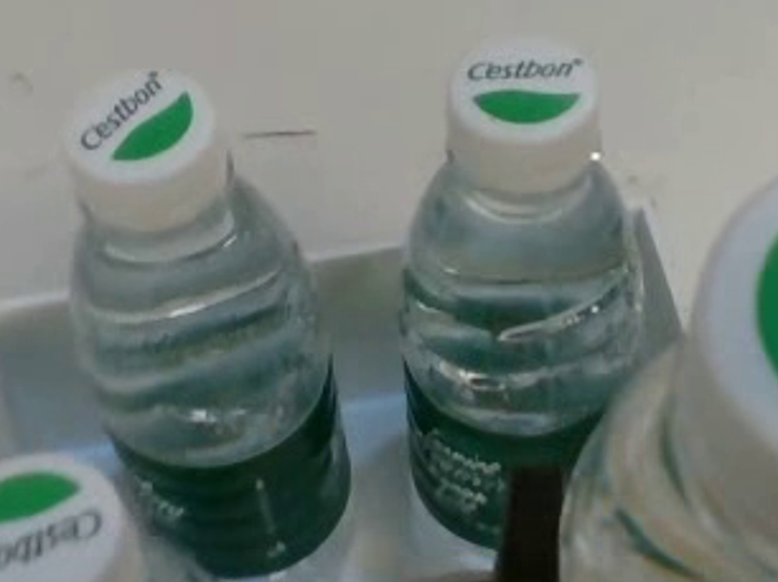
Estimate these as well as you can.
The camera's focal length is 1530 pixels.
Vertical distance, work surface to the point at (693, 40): 0.000 m
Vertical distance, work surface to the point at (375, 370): 0.019 m
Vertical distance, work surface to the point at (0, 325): 0.075 m
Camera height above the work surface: 0.422 m
